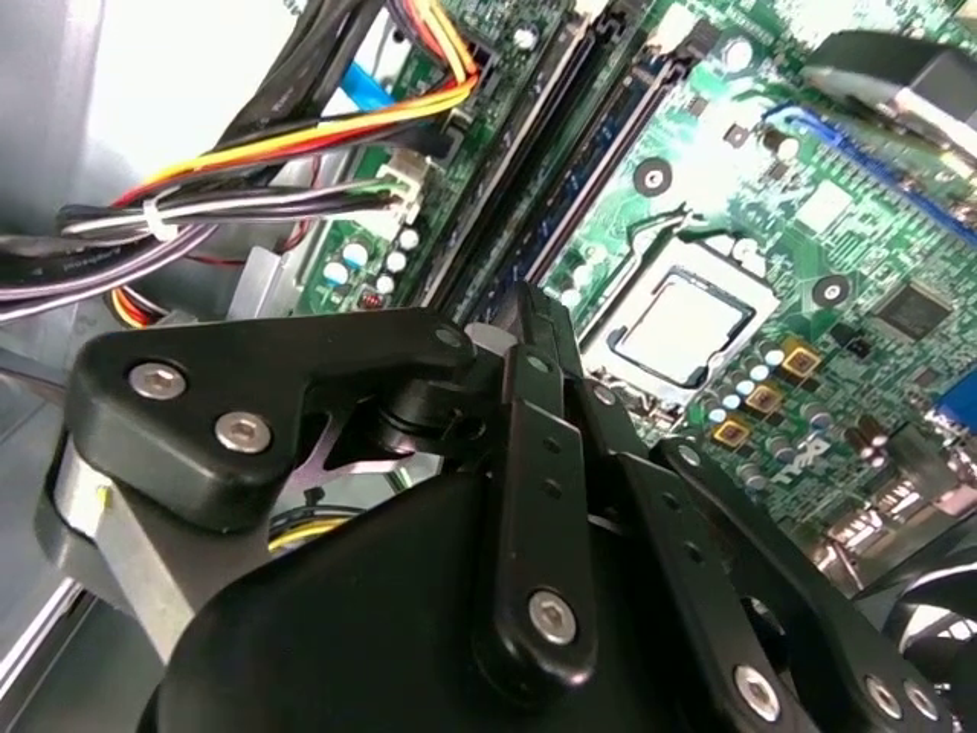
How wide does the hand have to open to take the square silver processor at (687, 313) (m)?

0.054 m

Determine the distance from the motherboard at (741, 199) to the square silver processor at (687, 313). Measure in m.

0.040 m

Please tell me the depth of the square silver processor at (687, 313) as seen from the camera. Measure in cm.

20.3 cm

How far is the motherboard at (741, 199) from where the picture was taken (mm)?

187 mm

